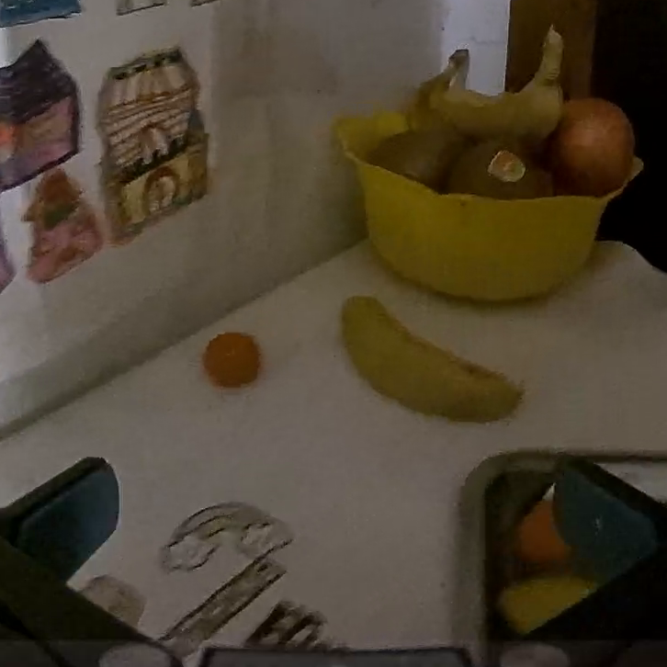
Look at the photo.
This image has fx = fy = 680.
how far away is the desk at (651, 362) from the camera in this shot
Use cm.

The depth of the desk is 41.1 cm.

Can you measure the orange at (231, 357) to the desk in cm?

From the orange to the desk it is 26.8 cm.

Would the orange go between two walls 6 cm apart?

yes

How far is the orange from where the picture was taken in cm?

The picture puts the orange at a depth of 38.5 cm.

